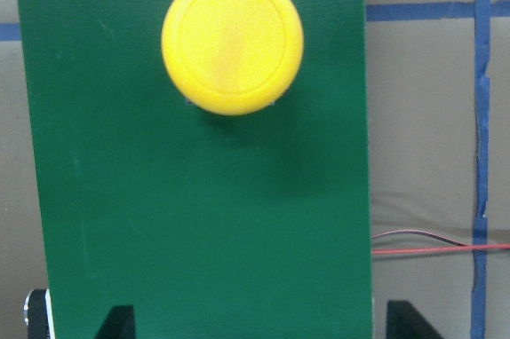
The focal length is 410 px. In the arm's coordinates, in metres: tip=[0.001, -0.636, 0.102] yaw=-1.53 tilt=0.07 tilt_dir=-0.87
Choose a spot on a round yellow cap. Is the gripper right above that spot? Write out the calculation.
Round yellow cap: pixel (232, 35)
Where the gripper would land: (249, 283)
Error right in the picture ≈ -0.009 m
Error up in the picture ≈ 0.100 m
Picture right, in the arm's axes = (cos(yaw), sin(yaw)) = (cos(-1.53), sin(-1.53)) = (0.041, -0.999)
Picture up, in the arm's axes = (-sin(yaw), cos(yaw)) = (0.999, 0.041)
Move = error right × picture right + error up × picture up = -0.009 × (0.041, -0.999) + 0.100 × (0.999, 0.041) = (0.100, 0.013) m
New position = tip + move = (0.001, -0.636) + (0.100, 0.013) = (0.101, -0.623) m
Length of the move = √(0.100² + 0.013²) = 0.101 m
Lined up (within 0.02 m)? 0.101 ≥ 0.02, so no
